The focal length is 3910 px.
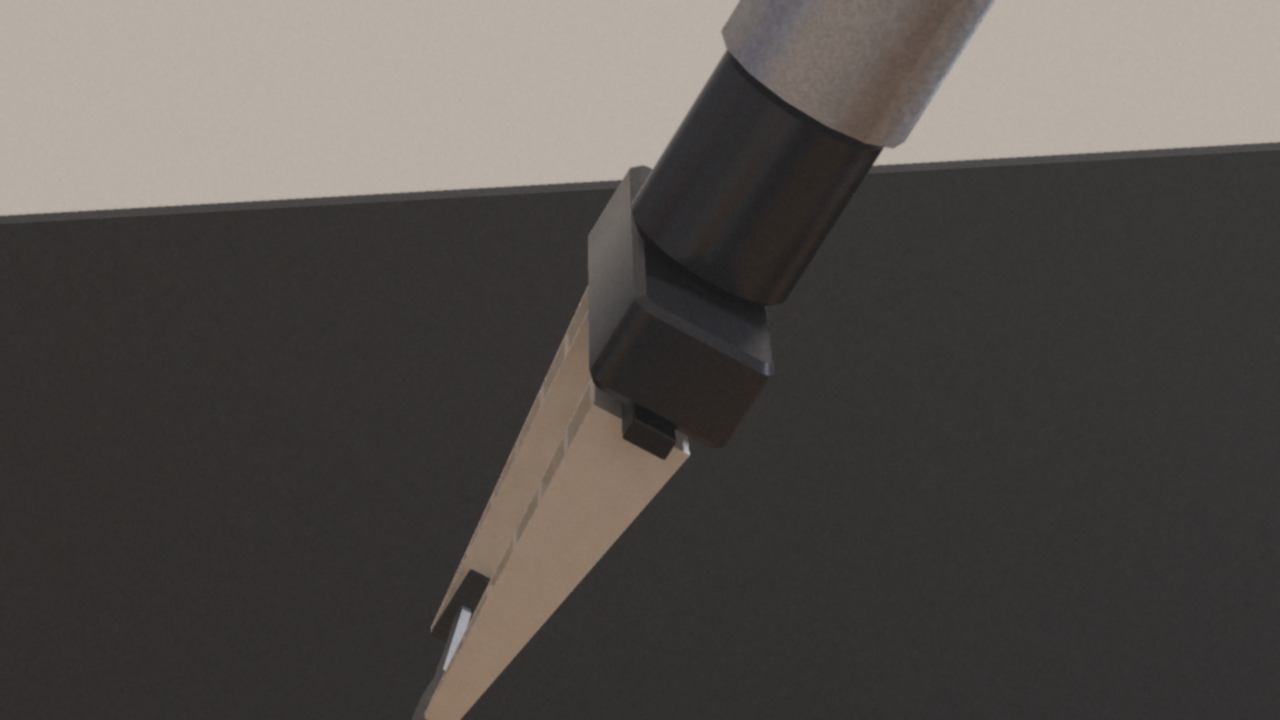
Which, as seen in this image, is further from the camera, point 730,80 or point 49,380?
point 49,380

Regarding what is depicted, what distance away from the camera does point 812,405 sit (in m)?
1.46

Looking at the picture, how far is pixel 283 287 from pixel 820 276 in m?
0.20

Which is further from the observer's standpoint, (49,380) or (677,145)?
(49,380)

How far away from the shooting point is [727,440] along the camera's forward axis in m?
0.93

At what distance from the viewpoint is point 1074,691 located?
1.51 m

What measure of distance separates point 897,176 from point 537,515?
0.53 metres

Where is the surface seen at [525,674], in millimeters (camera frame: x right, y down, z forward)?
(-42, 116, 1447)

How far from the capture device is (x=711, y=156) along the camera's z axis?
0.93 m

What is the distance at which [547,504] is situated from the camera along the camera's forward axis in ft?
3.09

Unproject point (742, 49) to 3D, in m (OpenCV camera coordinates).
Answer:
(0.024, -0.073, 0.924)

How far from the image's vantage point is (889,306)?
145.8cm

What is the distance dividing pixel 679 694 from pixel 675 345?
565mm

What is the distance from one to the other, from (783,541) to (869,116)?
0.56 meters

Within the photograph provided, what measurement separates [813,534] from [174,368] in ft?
0.82

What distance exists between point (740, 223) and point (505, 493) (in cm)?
11.7

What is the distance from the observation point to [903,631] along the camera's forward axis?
1.48 metres

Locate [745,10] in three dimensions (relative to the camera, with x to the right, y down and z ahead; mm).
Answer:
(25, -83, 928)

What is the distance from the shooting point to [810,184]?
0.93m

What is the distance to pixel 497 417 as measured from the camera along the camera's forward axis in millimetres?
1426
